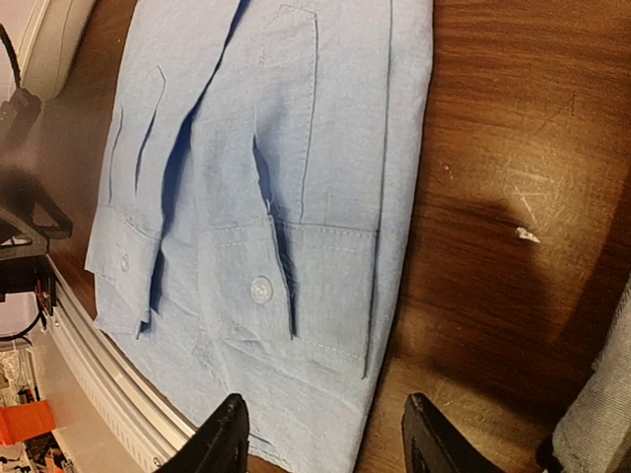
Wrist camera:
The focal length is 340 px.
(1) Which has more distance from the camera: the surface at [302, 58] or the surface at [146, 23]?
1) the surface at [146, 23] 2) the surface at [302, 58]
Solution: 1
(2) If I'm looking through this camera, how far away is the surface at [142, 421]?
1) 11 cm 2) 24 cm
Solution: 2
(3) How far into the scene is the surface at [318, 350], counting from the camera?
1) 24 cm 2) 13 cm
Solution: 2
(4) Which is at a greater distance from the camera, the surface at [456, 414] or the surface at [170, 47]?
1) the surface at [170, 47] 2) the surface at [456, 414]
Solution: 1
(5) Range to the surface at [150, 274]?
1) 19 cm 2) 36 cm 3) 10 cm
Solution: 1
